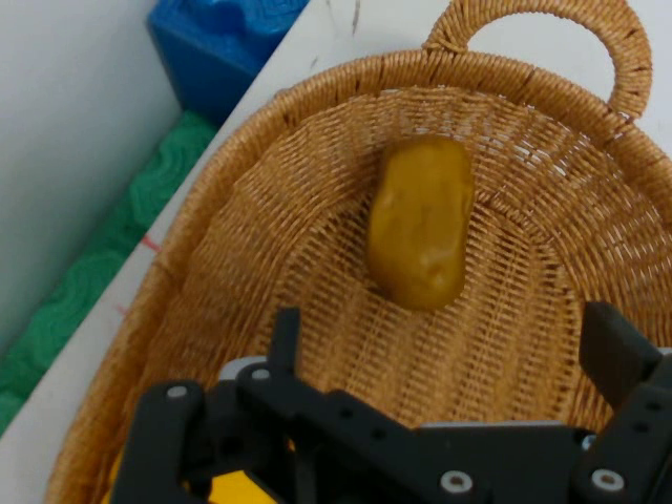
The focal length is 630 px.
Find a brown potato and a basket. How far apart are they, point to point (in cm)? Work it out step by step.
Brown potato: pixel (420, 222), depth ≈ 31.6 cm
Basket: pixel (263, 210), depth ≈ 34.8 cm
Offset across the image ≈ 8.2 cm
Depth offset = 34.8 - 31.6 = 3.2 cm
Distance = sqrt(offset across the image^2 + depth offset^2) = sqrt(8.2^2 + 3.2^2) = 8.8 cm
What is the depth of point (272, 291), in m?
0.352
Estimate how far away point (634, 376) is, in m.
0.148
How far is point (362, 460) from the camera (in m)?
0.104
